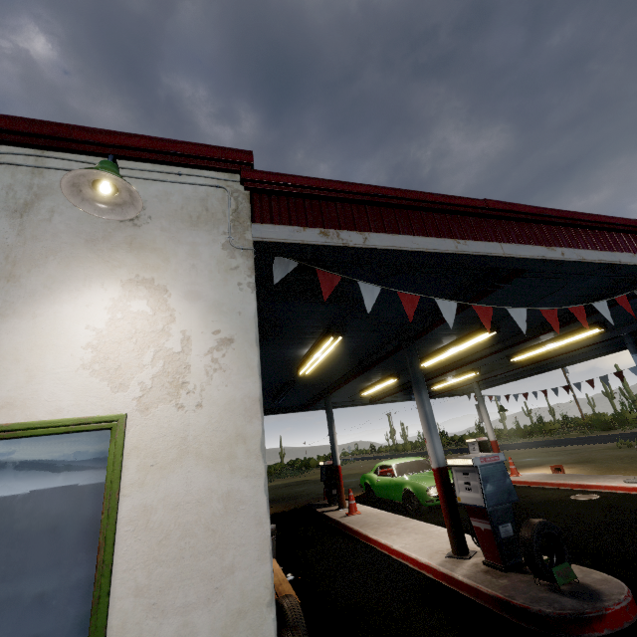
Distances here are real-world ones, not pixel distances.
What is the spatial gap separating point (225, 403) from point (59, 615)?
1343mm

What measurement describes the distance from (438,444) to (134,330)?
5.62 m

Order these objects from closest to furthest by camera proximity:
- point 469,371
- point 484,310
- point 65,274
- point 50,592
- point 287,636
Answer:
1. point 50,592
2. point 65,274
3. point 287,636
4. point 484,310
5. point 469,371

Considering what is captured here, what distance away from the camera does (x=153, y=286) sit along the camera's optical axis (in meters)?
2.50

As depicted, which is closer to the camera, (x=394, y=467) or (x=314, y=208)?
(x=314, y=208)

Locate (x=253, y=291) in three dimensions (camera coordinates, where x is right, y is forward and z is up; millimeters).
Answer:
(-558, 2725, 234)

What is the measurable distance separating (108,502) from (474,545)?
6409mm

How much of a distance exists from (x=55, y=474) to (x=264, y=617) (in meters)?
1.52

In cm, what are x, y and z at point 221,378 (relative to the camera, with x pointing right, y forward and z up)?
(-72, 236, -45)

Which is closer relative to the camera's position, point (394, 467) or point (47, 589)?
point (47, 589)

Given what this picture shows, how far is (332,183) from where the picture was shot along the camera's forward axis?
3400mm

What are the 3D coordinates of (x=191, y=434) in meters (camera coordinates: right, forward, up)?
(-0.86, 2.16, -0.79)

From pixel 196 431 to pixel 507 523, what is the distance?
5141 millimetres

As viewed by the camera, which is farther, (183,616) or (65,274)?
(65,274)

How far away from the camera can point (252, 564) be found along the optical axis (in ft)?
6.46

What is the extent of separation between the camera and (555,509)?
320 inches

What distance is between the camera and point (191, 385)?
2.29m

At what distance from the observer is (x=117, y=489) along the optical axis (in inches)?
75.4

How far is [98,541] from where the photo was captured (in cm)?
186

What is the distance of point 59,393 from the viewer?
2.05 meters

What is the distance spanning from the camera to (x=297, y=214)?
10.6 ft

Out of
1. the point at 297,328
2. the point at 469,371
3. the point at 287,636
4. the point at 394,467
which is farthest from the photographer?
the point at 469,371

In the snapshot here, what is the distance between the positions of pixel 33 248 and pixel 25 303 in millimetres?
454
